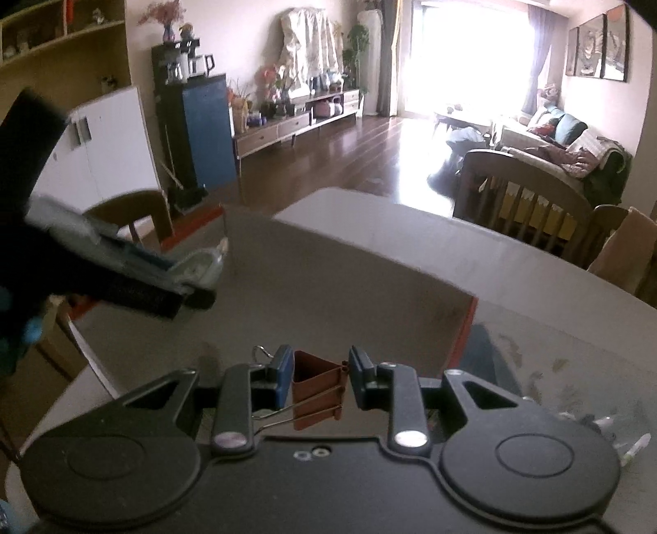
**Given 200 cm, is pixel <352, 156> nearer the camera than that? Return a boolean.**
False

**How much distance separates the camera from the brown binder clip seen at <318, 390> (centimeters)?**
13.0 cm.

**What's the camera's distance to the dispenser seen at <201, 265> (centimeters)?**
24.4 cm.

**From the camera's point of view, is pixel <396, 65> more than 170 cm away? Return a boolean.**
True

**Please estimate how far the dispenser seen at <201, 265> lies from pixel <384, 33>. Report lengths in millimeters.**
4838 mm.

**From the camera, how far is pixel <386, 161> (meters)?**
2.712 m.

